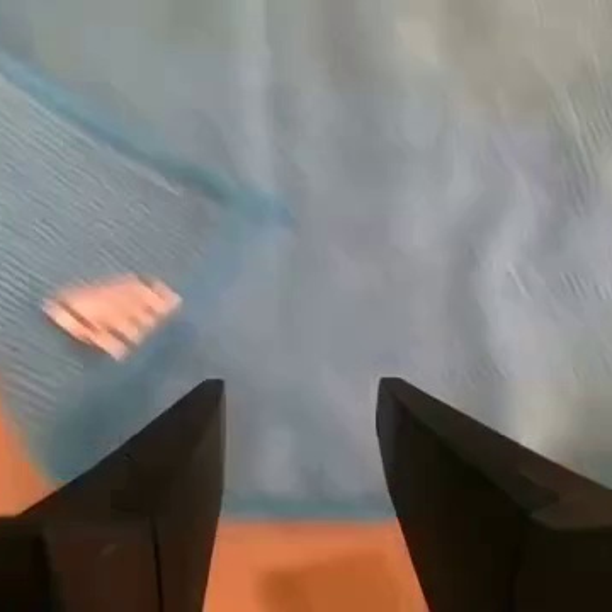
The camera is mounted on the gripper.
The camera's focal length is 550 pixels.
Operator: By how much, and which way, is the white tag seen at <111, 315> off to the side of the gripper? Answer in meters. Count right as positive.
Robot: -0.046
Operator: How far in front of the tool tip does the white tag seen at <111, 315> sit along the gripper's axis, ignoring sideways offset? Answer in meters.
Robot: 0.032
